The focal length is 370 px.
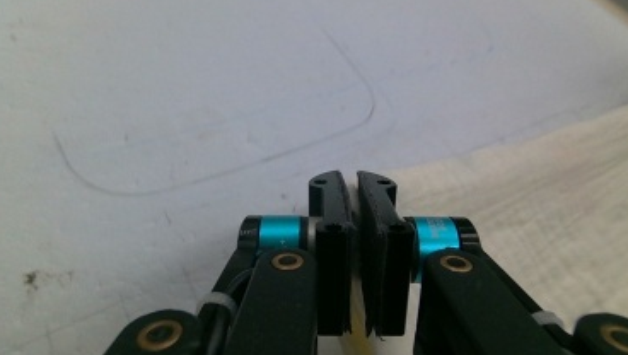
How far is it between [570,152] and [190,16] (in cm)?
22.3

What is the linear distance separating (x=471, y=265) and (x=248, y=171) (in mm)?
101

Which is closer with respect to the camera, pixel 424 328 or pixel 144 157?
pixel 424 328

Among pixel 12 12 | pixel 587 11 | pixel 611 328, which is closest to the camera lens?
pixel 611 328

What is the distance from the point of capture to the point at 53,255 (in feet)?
0.373

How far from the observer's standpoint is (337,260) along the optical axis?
8.0 cm

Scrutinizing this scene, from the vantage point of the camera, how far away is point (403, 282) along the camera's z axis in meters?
0.079

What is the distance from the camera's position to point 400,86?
211 mm

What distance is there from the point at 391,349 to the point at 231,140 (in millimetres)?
101

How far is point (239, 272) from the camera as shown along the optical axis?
0.075m

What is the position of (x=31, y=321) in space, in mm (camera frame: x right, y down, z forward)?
(-80, 41, 102)

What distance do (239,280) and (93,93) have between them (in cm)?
12.4

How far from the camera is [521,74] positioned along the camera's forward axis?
0.847ft

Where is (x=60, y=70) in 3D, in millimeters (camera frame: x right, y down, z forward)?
(-106, -45, 154)

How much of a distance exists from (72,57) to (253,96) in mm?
79

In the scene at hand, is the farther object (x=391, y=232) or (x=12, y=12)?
(x=12, y=12)

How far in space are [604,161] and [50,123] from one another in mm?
280

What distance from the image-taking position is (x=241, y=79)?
180mm

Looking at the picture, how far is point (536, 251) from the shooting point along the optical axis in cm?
16.7

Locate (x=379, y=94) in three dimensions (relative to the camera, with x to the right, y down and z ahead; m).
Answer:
(0.035, -0.045, 0.201)

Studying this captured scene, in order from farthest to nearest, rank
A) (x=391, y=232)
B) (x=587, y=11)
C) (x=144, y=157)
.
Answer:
(x=587, y=11) > (x=144, y=157) > (x=391, y=232)

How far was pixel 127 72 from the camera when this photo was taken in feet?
0.537

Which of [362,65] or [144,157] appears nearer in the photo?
[144,157]
